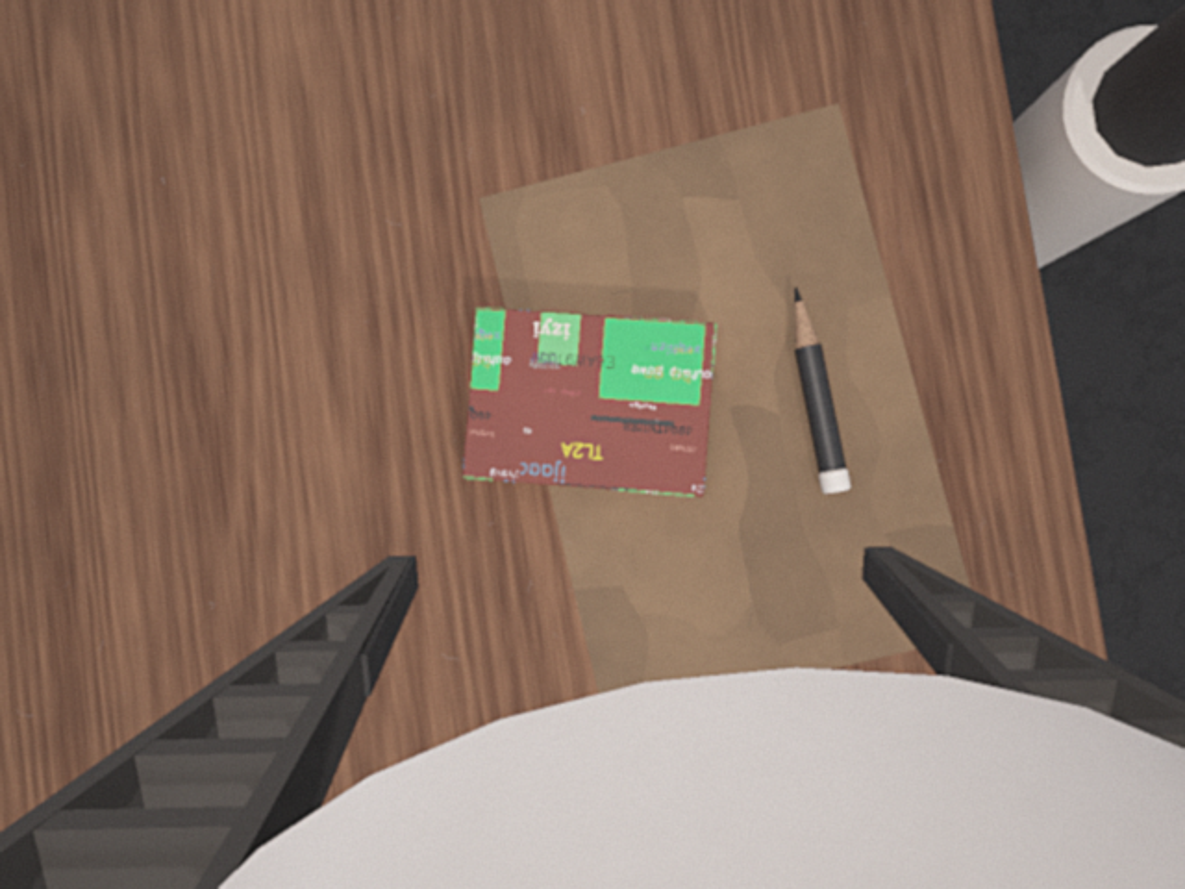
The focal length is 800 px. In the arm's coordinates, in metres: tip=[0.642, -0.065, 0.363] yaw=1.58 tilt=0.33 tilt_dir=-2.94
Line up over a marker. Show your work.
Marker: at (819, 402)
Where the gripper would land: (639, 511)
Offset right in the image ≈ 0.097 m
Offset up in the image ≈ 0.056 m
Image right, in the arm's axes = (cos(yaw), sin(yaw)) = (cos(1.58), sin(1.58)) = (-0.009, 1.000)
Image up, in the arm's axes = (-sin(yaw), cos(yaw)) = (-1.000, -0.009)
Move = offset right × image right + offset up × image up = 0.097 × (-0.009, 1.000) + 0.056 × (-1.000, -0.009) = (-0.057, 0.096) m
Target = tip + move = (0.642, -0.065) + (-0.057, 0.096) = (0.585, 0.031) m
Length of the move = √((-0.057)² + 0.096²) = 0.112 m
Already lined up (within 0.02 m)? 0.112 ≥ 0.02, so no
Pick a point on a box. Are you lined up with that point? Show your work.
Box: at (589, 400)
Where the gripper would land: (639, 511)
Offset right in the image ≈ -0.024 m
Offset up in the image ≈ 0.060 m
Image right, in the arm's axes = (cos(yaw), sin(yaw)) = (cos(1.58), sin(1.58)) = (-0.009, 1.000)
Image up, in the arm's axes = (-sin(yaw), cos(yaw)) = (-1.000, -0.009)
Move = offset right × image right + offset up × image up = -0.024 × (-0.009, 1.000) + 0.060 × (-1.000, -0.009) = (-0.060, -0.025) m
Target = tip + move = (0.642, -0.065) + (-0.060, -0.025) = (0.582, -0.090) m
Length of the move = √((-0.060)² + (-0.025)²) = 0.065 m
Lined up (within 0.02 m)? 0.065 ≥ 0.02, so no
